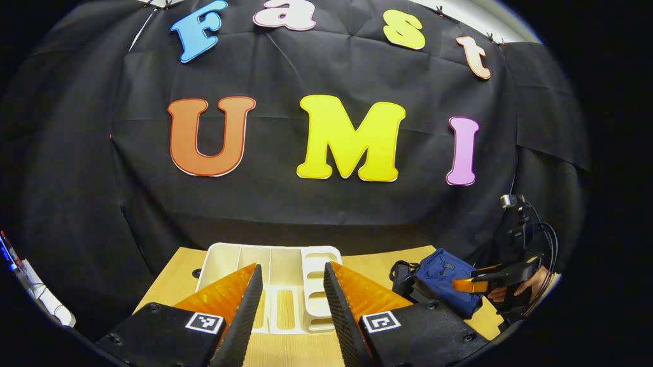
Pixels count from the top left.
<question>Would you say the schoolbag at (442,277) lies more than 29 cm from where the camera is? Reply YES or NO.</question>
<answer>YES.</answer>
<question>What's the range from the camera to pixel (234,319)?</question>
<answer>About 6.6 cm.</answer>
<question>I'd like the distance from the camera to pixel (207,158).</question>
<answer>About 54.6 cm.</answer>
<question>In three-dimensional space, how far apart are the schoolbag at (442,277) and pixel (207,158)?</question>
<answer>About 83.5 cm.</answer>
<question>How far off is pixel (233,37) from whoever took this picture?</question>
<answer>About 46.2 cm.</answer>
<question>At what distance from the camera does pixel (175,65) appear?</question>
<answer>About 43.7 cm.</answer>
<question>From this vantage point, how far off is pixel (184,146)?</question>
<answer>About 51.9 cm.</answer>
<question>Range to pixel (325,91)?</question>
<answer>About 56.9 cm.</answer>
